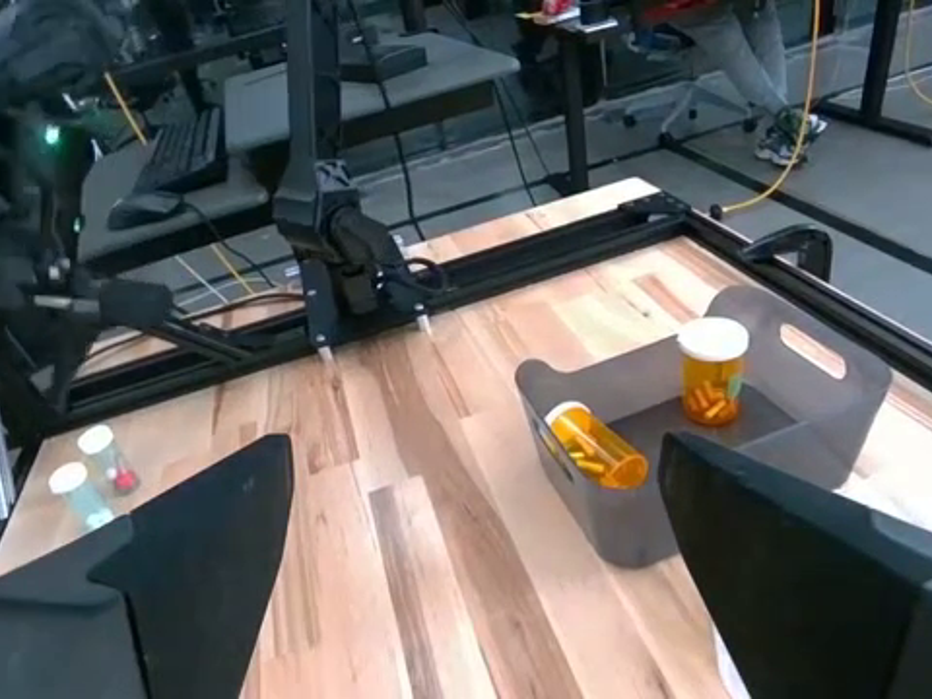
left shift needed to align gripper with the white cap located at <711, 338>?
No.
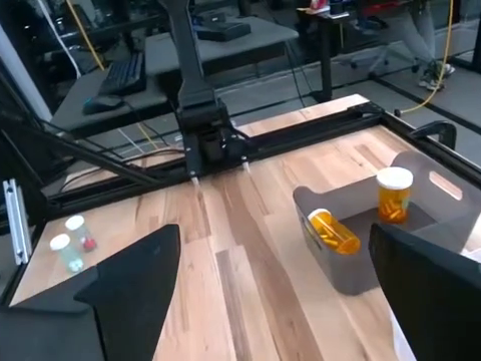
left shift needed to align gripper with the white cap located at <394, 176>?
No.
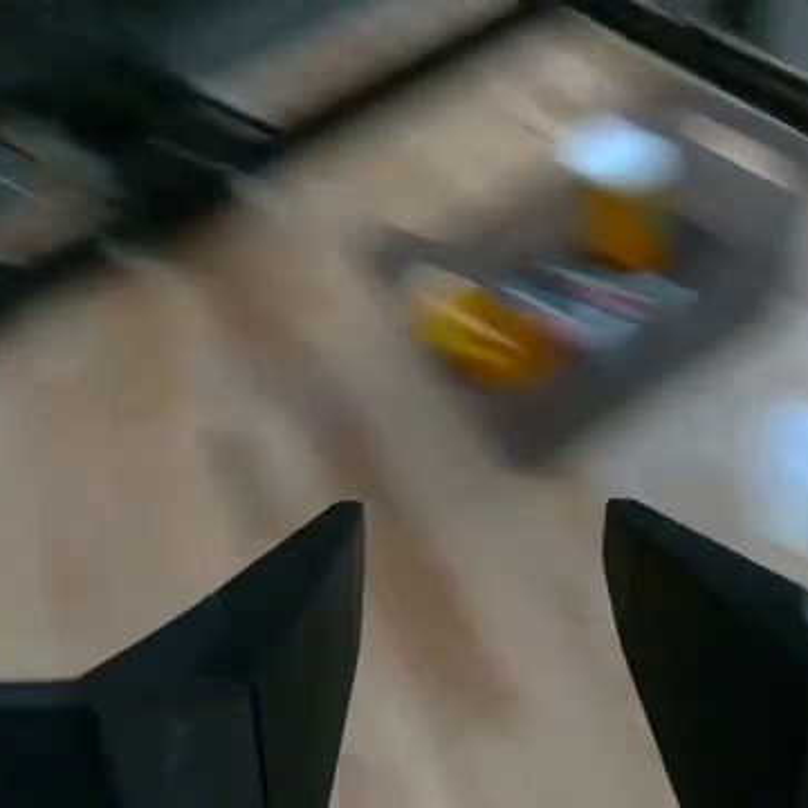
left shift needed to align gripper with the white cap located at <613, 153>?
No.
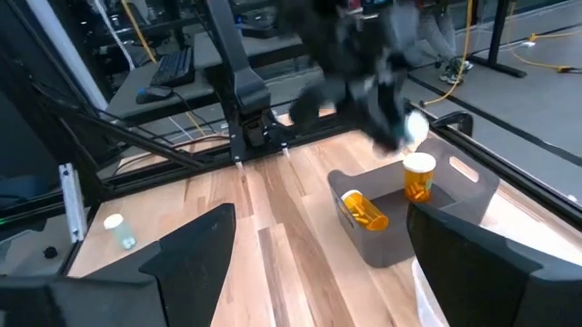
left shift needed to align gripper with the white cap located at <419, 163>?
No.
